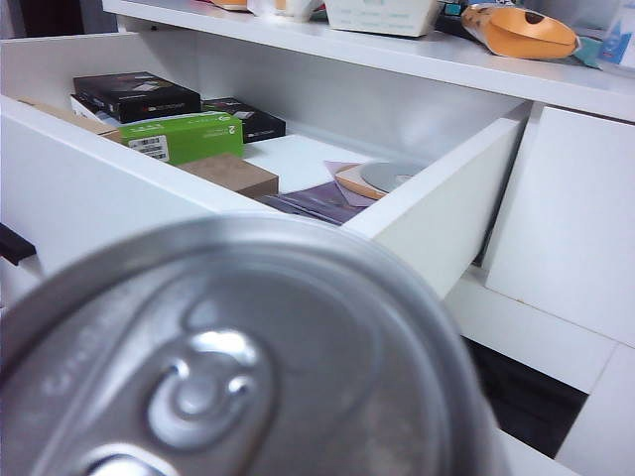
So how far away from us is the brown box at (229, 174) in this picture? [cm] 47.3
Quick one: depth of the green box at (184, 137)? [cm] 49.8
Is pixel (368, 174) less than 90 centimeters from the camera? Yes.
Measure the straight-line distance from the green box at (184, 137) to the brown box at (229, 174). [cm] 7.5
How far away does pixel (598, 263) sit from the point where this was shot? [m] 0.401
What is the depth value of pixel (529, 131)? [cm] 39.2
